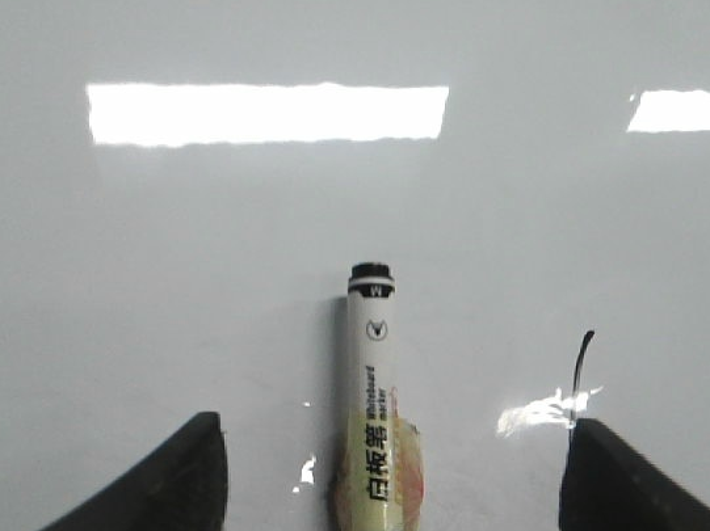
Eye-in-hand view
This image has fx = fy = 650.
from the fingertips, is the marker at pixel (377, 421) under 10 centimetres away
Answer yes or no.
Yes.
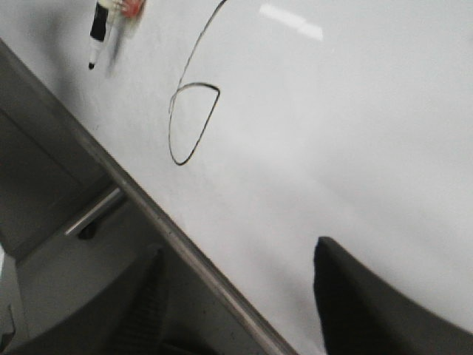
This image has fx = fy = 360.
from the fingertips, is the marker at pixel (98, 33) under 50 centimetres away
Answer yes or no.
Yes.
